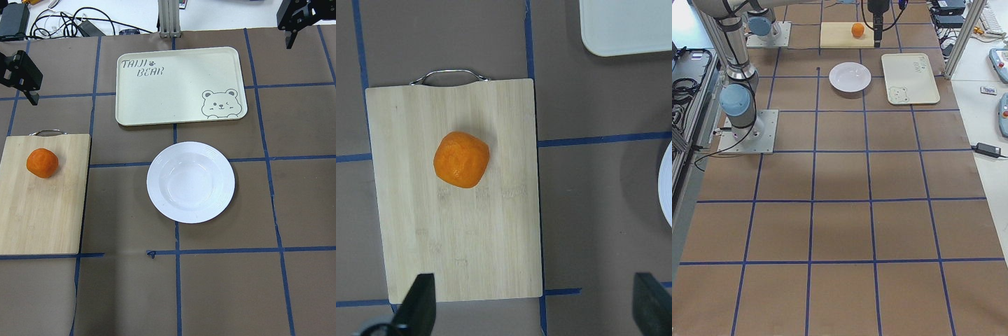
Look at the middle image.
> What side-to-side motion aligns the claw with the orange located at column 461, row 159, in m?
About 0.069 metres to the left, I think.
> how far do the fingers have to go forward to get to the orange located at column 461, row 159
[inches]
The orange located at column 461, row 159 is 9.9 inches ahead.
